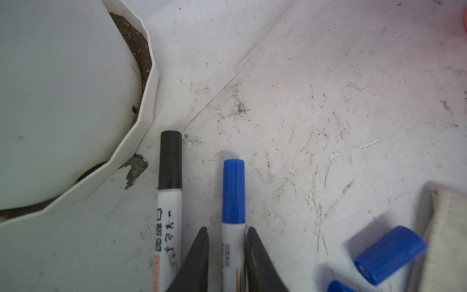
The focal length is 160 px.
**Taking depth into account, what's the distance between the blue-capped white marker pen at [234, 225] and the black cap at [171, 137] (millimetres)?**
62 millimetres

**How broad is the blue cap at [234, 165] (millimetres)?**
13 millimetres

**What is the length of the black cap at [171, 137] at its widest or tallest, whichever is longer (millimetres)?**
33 millimetres

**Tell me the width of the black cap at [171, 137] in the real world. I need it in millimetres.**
13 millimetres

